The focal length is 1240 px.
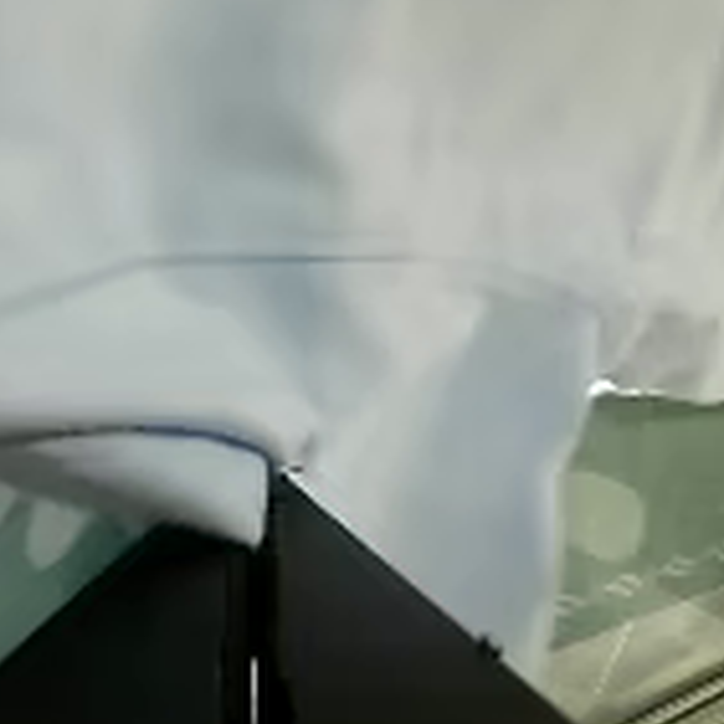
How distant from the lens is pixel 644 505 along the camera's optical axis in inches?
15.11

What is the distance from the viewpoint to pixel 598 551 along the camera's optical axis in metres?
0.375

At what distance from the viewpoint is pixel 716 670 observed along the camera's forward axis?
513 mm

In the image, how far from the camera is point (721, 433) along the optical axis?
1.315 feet

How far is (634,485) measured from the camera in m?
0.372

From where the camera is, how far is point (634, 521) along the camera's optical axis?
0.384 meters

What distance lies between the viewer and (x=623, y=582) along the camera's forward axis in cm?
40.1

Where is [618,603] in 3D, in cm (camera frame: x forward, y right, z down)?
(40.7, 8.2, 7.8)

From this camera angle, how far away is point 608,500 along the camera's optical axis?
0.364 meters

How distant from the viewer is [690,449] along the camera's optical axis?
1.278 feet

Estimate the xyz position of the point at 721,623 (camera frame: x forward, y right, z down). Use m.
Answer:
(0.492, 0.138, 0.101)
